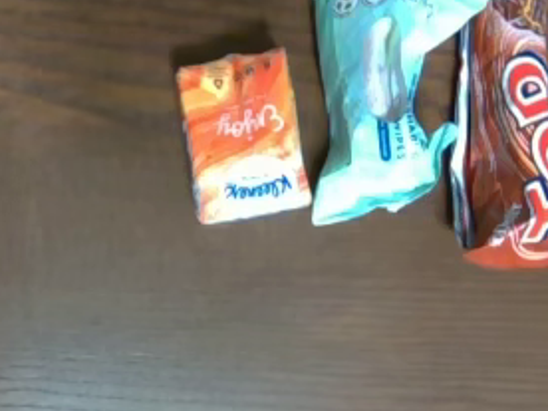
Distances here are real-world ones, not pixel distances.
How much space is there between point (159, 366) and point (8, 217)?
106 millimetres

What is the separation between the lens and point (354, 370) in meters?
0.334

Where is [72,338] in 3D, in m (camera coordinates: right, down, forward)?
(-0.101, 0.066, 0.307)

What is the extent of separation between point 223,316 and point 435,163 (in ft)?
0.403

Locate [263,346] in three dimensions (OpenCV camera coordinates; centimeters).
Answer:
(-0.6, 7.2, 32.6)

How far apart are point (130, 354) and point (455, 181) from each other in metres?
0.185

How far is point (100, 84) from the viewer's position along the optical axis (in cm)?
31.8

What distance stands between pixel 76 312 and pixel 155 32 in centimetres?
14.5

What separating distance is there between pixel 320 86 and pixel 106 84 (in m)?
0.108

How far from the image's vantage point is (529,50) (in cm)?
32.2

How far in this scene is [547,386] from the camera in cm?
35.5

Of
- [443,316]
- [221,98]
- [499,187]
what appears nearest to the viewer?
[221,98]

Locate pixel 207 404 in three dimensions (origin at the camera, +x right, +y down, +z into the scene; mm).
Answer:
(-34, 100, 318)

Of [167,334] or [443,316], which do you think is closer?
[167,334]

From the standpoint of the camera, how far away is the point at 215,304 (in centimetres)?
32.2

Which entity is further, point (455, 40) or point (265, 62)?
point (455, 40)

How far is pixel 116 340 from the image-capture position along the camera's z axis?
0.311 m

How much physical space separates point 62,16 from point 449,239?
0.741 feet

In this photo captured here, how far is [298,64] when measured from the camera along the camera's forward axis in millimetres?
339

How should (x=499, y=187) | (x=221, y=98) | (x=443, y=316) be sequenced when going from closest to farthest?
1. (x=221, y=98)
2. (x=499, y=187)
3. (x=443, y=316)

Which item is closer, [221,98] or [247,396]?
[221,98]

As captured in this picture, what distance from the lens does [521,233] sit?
31.0cm

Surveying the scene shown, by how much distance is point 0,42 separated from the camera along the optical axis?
1.015 feet
